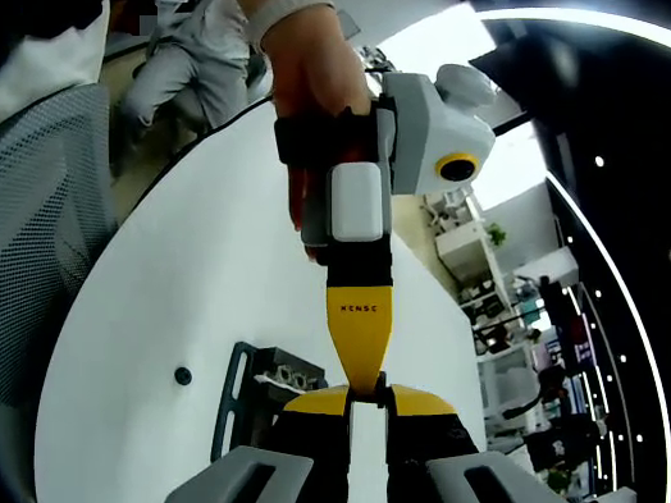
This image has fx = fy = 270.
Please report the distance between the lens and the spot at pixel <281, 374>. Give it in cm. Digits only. 26.6
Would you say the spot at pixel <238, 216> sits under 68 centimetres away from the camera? Yes
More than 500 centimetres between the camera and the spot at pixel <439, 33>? No
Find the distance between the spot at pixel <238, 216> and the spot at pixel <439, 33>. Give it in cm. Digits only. 438.0
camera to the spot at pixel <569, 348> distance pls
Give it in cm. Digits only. 199.2
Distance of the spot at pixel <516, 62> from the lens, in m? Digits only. 0.627
